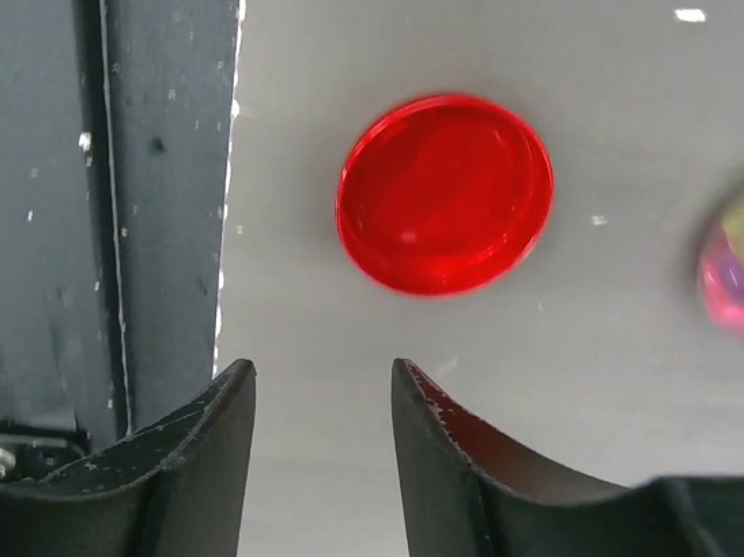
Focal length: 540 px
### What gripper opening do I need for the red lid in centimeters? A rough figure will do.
7

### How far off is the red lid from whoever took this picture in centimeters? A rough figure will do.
17

